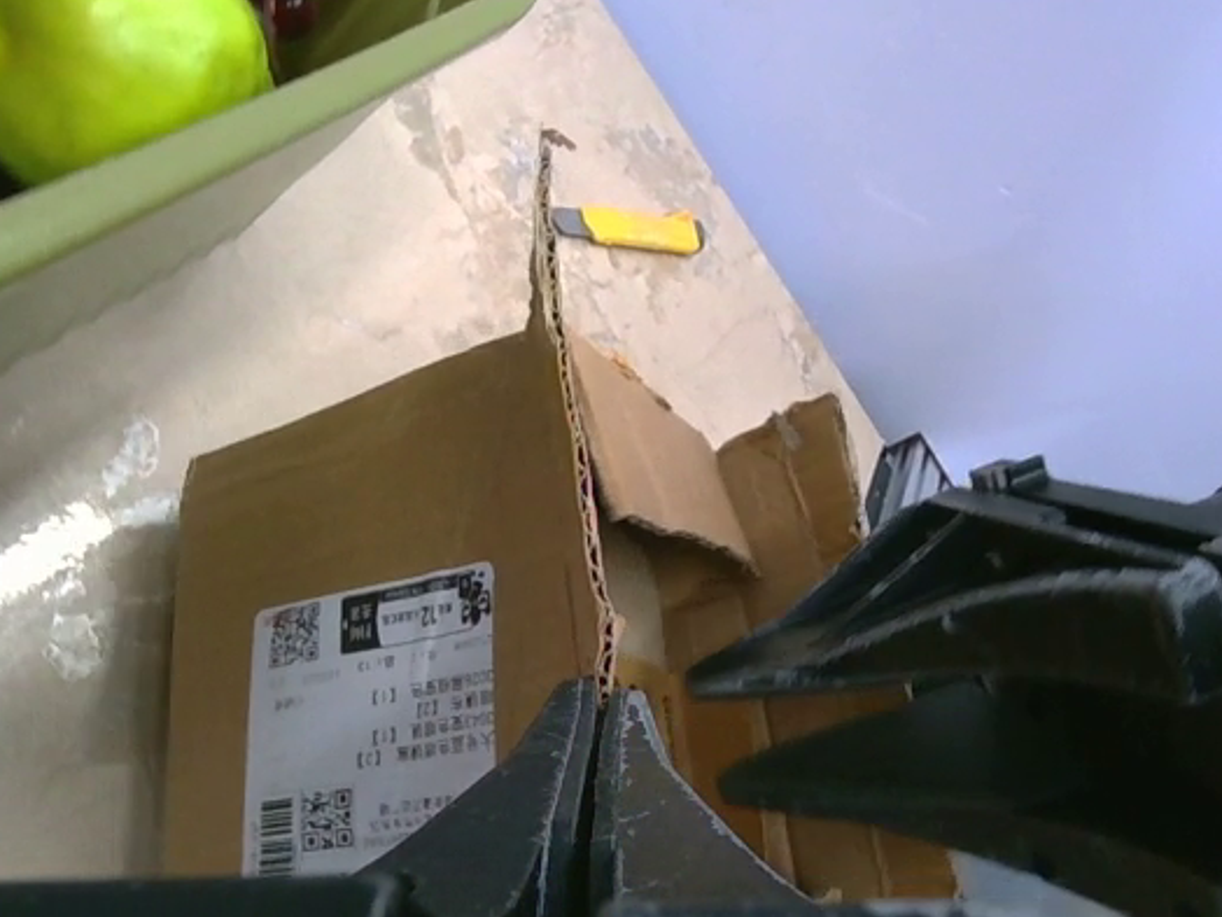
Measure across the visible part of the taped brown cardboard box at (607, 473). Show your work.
Physical span ~ 19.5 cm
Endpoints: (180, 562), (840, 425)
Apparent span = sqrt((840 - 180)**2 + (562 - 425)**2) = 674 px
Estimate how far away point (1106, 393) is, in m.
0.778
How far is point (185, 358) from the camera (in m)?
0.327
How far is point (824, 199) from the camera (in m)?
0.757
